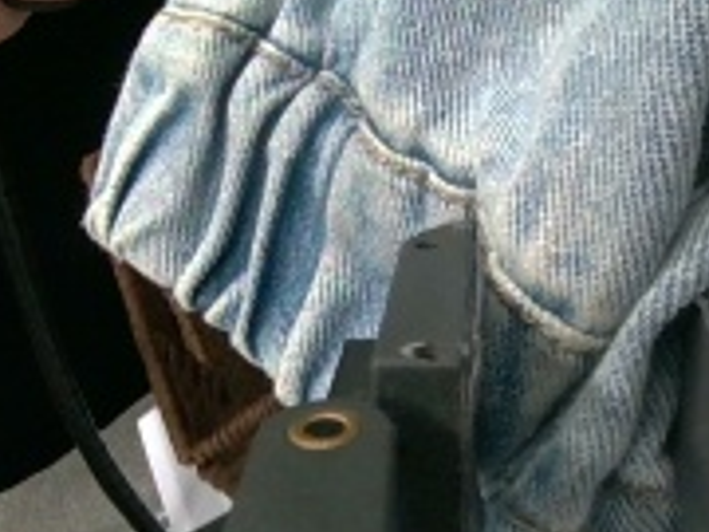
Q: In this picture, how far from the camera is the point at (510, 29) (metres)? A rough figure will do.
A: 0.12
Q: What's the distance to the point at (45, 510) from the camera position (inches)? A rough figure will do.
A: 55
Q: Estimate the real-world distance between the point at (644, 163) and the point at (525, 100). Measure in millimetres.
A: 30
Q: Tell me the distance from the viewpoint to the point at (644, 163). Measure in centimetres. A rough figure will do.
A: 9
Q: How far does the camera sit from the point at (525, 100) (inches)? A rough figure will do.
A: 4
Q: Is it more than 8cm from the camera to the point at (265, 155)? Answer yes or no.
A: yes
